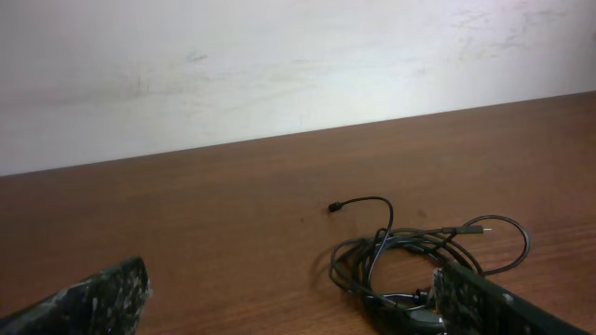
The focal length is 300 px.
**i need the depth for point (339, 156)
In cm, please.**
I'd estimate 53.7 centimeters.

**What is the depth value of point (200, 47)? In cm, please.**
Its depth is about 53.2 centimeters.

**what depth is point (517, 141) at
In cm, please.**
Maybe 54.3 centimeters.

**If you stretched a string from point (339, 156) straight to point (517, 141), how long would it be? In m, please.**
0.326 meters

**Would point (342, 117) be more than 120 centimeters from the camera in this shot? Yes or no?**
No

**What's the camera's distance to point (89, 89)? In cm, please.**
It's about 52.5 centimeters away.

